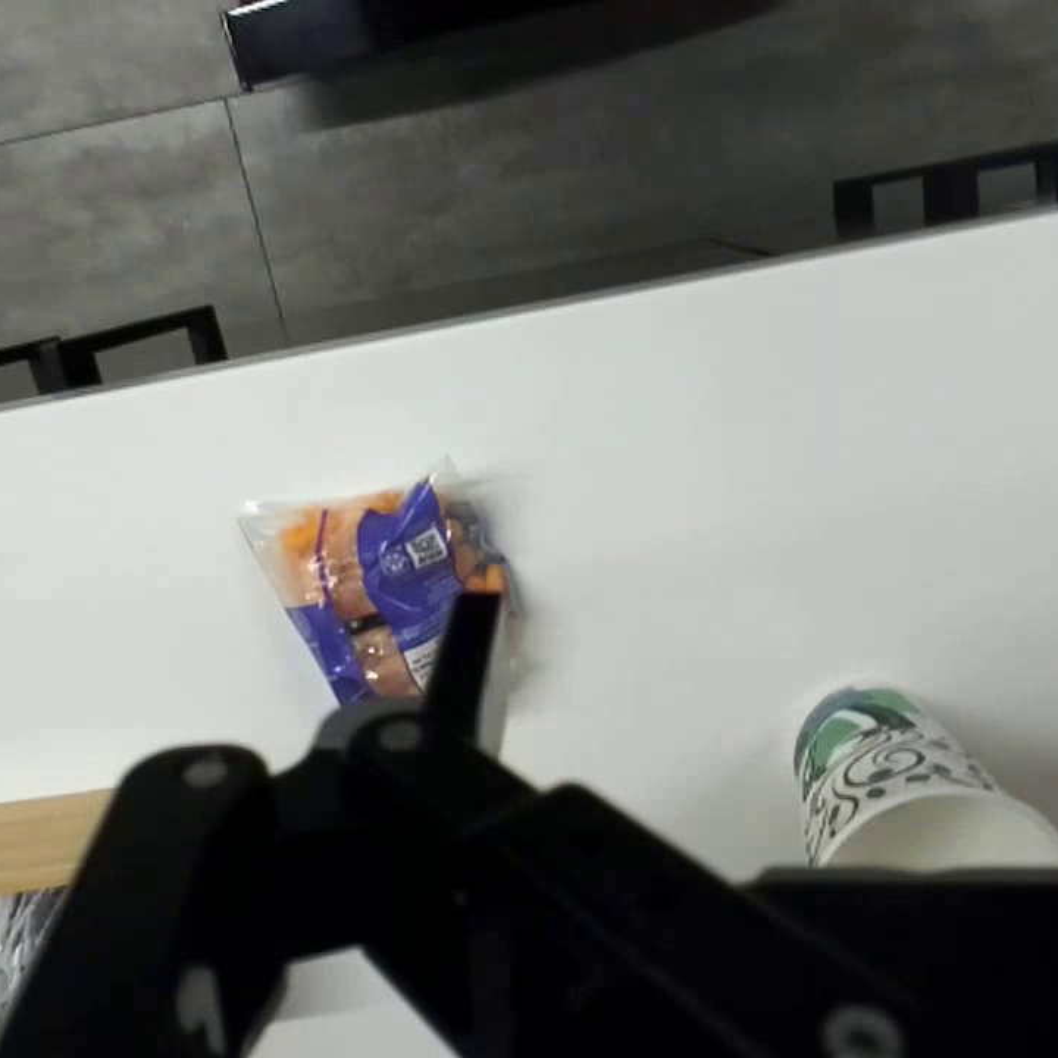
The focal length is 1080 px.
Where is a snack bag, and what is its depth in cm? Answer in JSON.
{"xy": [375, 556], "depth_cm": 40.1}
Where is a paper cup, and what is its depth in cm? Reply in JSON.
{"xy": [910, 810], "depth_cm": 35.1}
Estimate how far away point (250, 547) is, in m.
0.436
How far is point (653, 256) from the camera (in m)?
1.269
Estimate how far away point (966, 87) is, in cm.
122.8
